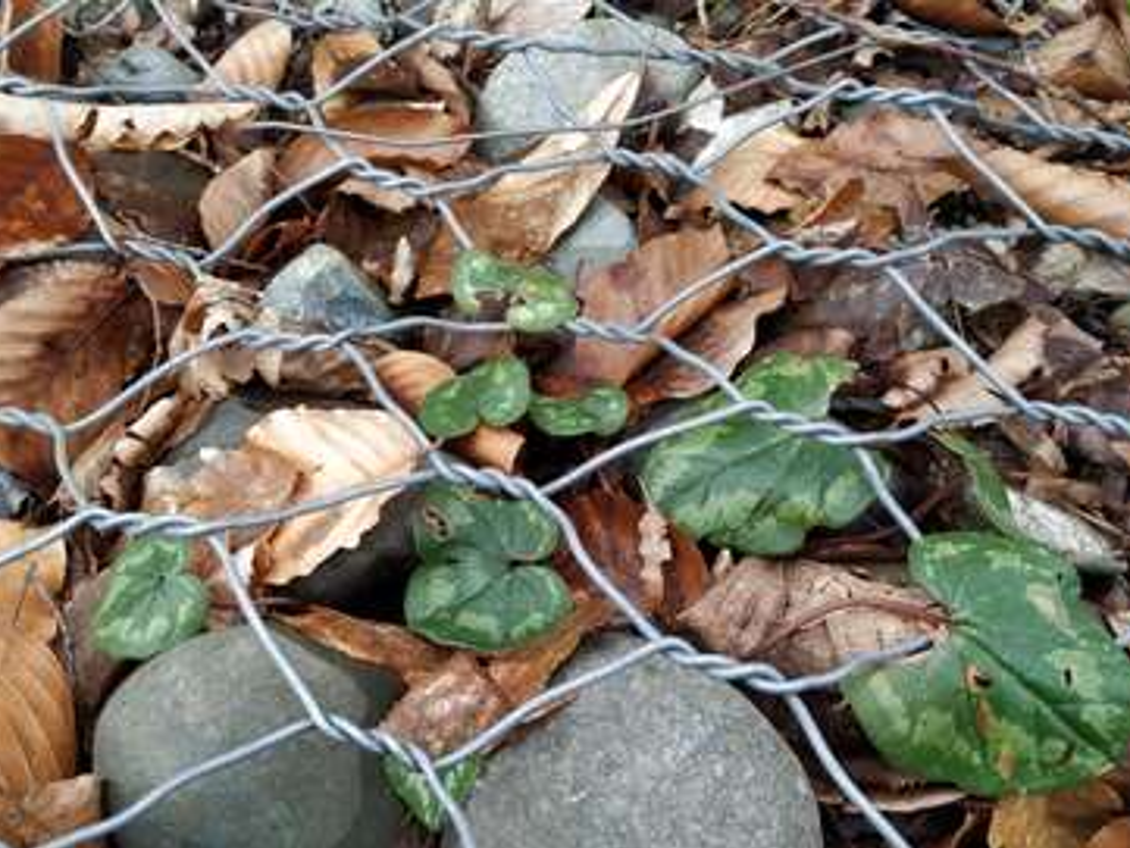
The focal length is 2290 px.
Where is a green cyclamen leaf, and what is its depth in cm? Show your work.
Pixel: (1003, 674)
Edges: (912, 552), (1081, 780)
Size in the image = sqrt((1081 - 912)^2 + (780 - 552)^2) = 284 px
True size ≈ 6.4 cm
Depth = focal length * true size / size in the image = 2290 * 6.4 / 284 = 51.6 cm
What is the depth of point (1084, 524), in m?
0.596
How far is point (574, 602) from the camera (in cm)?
55.4
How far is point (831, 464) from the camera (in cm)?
56.2
